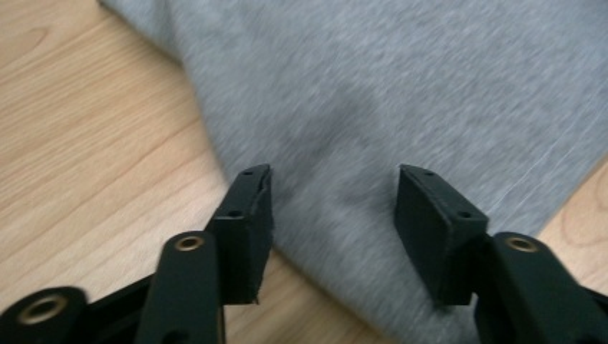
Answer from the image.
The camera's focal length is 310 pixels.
Operator: what depth is the spot at pixel [409, 166] at
Robot: ~91 millimeters
Operator: what depth is the spot at pixel [534, 139] at
Robot: ~103 millimeters
Operator: what depth is the spot at pixel [251, 254] at
Robot: ~70 millimeters
Operator: what depth is the spot at pixel [537, 221] at
Robot: ~96 millimeters
Operator: what depth is the spot at pixel [230, 189] at
Robot: ~79 millimeters
Operator: what depth is the spot at pixel [514, 211] at
Robot: ~95 millimeters
Operator: Depth to the spot at pixel [200, 98], please.
Robot: ~100 millimeters
